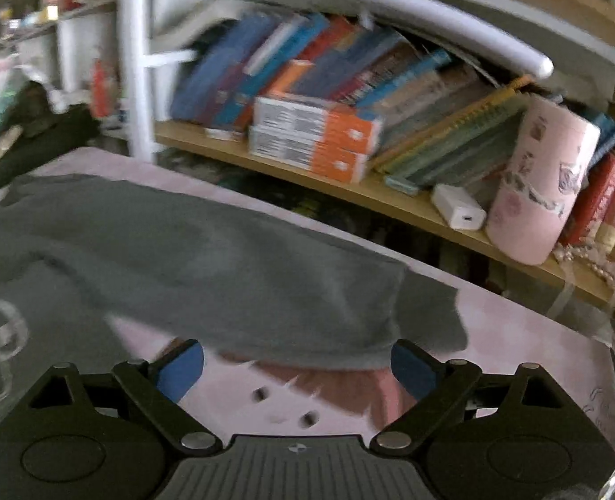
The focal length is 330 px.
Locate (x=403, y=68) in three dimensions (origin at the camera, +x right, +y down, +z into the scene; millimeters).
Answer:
(108, -204, 322)

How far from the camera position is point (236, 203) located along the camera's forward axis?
391 mm

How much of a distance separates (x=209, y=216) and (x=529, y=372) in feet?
1.07

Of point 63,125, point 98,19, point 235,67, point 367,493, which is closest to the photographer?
point 367,493

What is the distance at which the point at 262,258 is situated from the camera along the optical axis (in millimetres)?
298

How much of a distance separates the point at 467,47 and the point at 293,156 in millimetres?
237

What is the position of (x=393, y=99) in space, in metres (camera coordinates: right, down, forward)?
(0.100, -0.176, 0.351)

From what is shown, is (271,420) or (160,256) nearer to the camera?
(271,420)

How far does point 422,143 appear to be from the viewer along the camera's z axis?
1.174ft

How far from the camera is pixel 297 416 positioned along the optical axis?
19.4cm

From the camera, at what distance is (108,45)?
2.107 ft

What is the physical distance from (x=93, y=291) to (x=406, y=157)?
14.06 inches

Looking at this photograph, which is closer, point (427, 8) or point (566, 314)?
point (427, 8)

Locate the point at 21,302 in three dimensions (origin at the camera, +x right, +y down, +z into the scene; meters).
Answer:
(-0.248, 0.042, 0.205)

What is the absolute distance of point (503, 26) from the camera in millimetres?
299

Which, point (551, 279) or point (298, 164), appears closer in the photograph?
point (551, 279)

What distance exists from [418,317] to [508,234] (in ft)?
0.45

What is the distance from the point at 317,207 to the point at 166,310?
30.4 centimetres

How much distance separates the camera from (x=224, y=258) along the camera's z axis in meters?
0.29

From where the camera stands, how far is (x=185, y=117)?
0.50 metres

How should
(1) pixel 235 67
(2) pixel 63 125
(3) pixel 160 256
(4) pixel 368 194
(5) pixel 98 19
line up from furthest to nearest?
(5) pixel 98 19 → (2) pixel 63 125 → (1) pixel 235 67 → (4) pixel 368 194 → (3) pixel 160 256

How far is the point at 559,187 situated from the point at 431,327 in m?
0.18

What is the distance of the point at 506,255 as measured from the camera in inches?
12.03
